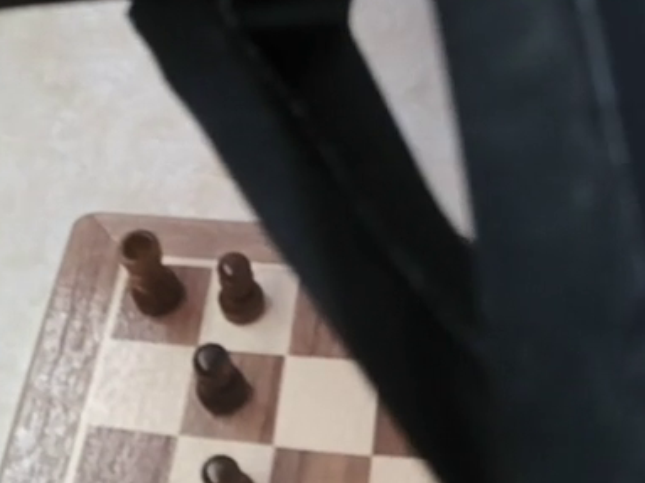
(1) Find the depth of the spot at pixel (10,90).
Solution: About 0.383 metres from the camera.
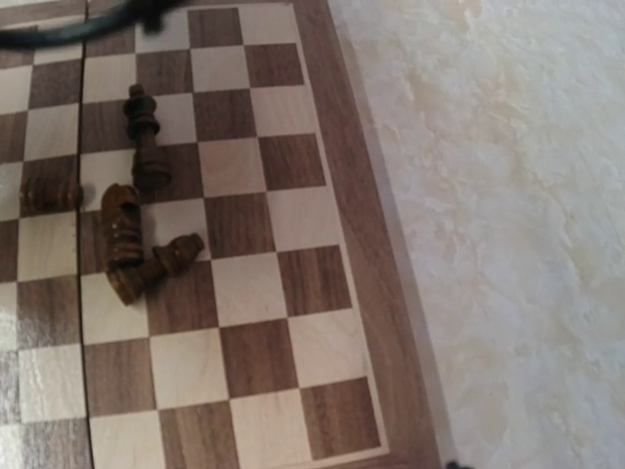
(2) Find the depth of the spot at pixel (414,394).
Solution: About 0.210 metres from the camera.
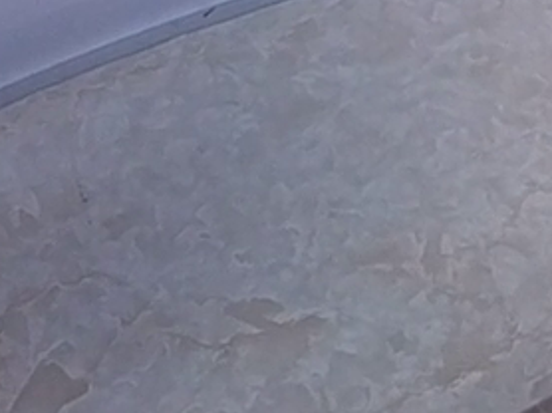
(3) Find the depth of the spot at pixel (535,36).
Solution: About 0.458 metres from the camera.
